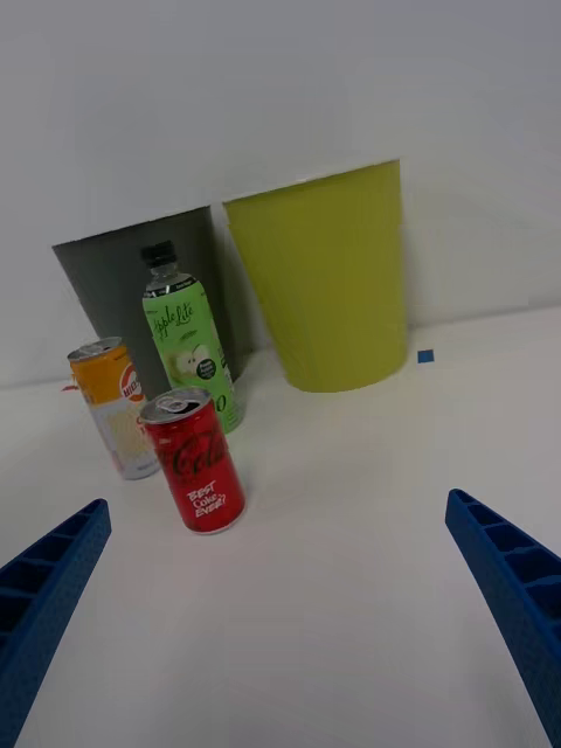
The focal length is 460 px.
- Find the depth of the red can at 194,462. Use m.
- 0.324 m
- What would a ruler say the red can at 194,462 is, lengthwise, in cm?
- 11.4 cm
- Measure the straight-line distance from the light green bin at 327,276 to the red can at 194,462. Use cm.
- 24.0 cm
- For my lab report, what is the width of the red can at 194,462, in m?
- 0.050 m
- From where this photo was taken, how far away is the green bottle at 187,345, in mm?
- 449 mm
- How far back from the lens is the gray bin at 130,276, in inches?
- 19.5 in
